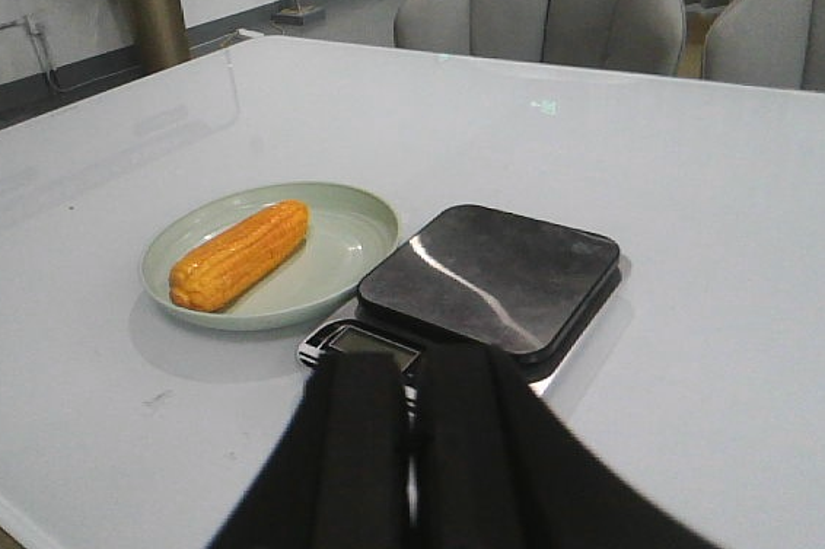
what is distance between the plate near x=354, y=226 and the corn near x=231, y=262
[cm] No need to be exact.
12 centimeters
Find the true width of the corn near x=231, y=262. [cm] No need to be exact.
4 centimeters
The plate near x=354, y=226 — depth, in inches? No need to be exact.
23 inches
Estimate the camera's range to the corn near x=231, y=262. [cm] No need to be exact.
51 centimeters
